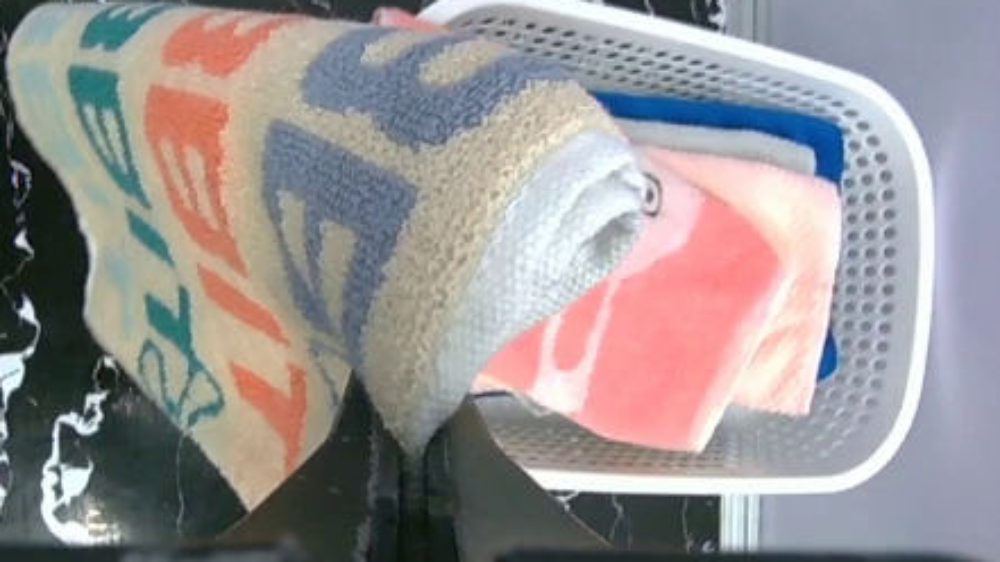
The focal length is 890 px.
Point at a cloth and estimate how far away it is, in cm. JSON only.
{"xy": [645, 356], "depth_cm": 43.7}
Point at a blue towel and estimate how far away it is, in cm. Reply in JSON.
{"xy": [810, 130], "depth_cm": 52.2}
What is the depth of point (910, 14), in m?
0.55
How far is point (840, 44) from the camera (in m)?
0.60
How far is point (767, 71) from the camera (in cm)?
49.1
